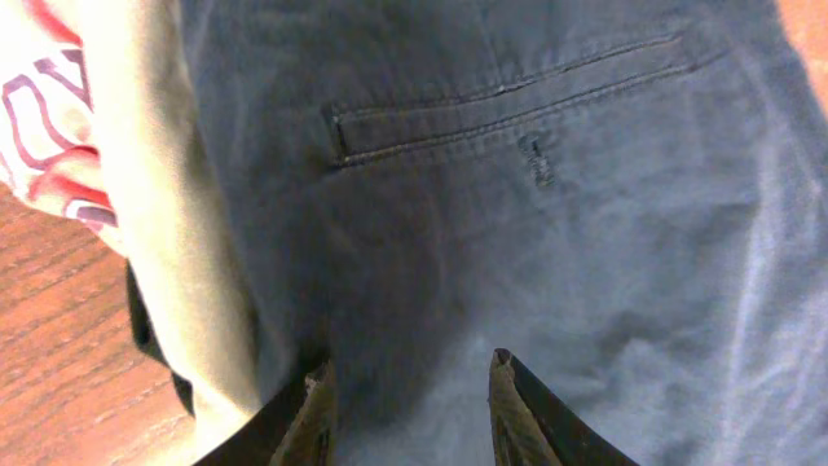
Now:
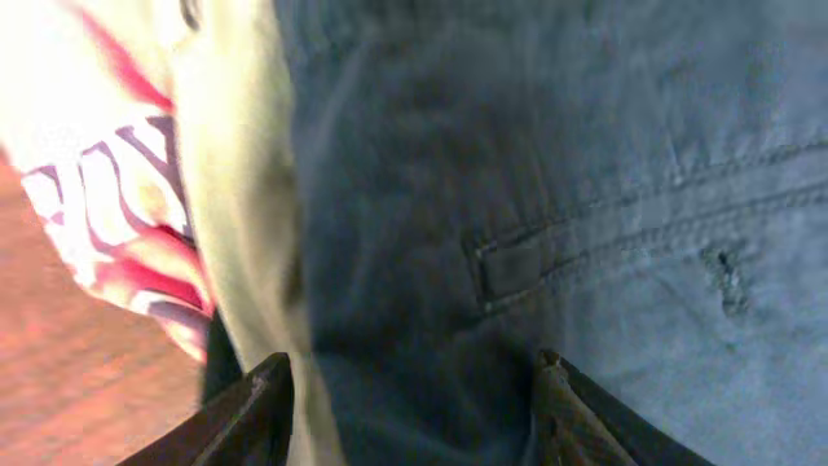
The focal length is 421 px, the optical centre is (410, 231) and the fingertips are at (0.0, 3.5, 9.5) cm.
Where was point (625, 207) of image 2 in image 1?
[462, 106]
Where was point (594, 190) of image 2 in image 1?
[437, 91]
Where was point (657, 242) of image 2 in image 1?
[488, 134]
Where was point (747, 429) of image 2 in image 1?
[555, 273]
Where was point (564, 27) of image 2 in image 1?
out of view
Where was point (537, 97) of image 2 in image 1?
[386, 14]
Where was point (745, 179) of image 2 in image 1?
[549, 86]
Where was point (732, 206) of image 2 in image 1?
[540, 106]
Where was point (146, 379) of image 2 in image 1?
[84, 279]
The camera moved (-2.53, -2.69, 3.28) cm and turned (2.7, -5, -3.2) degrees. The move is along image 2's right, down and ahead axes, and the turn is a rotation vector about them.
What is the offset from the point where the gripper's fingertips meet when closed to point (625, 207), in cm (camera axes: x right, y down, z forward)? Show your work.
Match in image 1: (462, 106)
Lens distortion: small
With the camera's turn undone = (462, 106) rotated by (-2.7, 5, 3.2) degrees = (505, 130)
Disparity in x = 505 - 625 = -120 px
Pixels from centre = 505 - 410 = 95 px
Depth = (focal length · move right - pixels from centre · move ahead) / disparity = (421 · (-2.53) - 95 · 3.28) / (-120) = (-1065.13 - 311.6) / (-120) = -1376.73 / (-120) = 11.5 cm
Right of the camera = (x - centre x) · depth / focal length = (625 - 410) · 11.5 / 421 = 5.9 cm
Down from the camera = (y - centre y) · depth / focal length = (207 - 231) · 11.5 / 421 = -0.7 cm
From the fingertips = (right, down, depth) - fingertips = (5.9, -0.7, 11.5) - (0.0, 3.5, 9.5) = (5.9, -4.2, 2.0) cm
Between the fingers? no
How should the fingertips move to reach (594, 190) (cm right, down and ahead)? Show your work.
Match in image 1: (437, 91)
Lens distortion: small
With the camera's turn undone = (437, 91) rotated by (-2.7, 5, 3.2) degrees = (481, 114)
Disparity in x = 481 - 594 = -113 px
Pixels from centre = 481 - 410 = 71 px
Depth = (focal length · move right - pixels from centre · move ahead) / disparity = (421 · (-2.53) - 71 · 3.28) / (-113) = (-1065.13 - 232.88) / (-113) = -1298.01 / (-113) = 11.5 cm
Right of the camera = (x - centre x) · depth / focal length = (594 - 410) · 11.5 / 421 = 5.0 cm
Down from the camera = (y - centre y) · depth / focal length = (190 - 231) · 11.5 / 421 = -1.1 cm
From the fingertips = (right, down, depth) - fingertips = (5.0, -1.1, 11.5) - (0.0, 3.5, 9.5) = (5.0, -4.6, 2.0) cm
Between the fingers? no
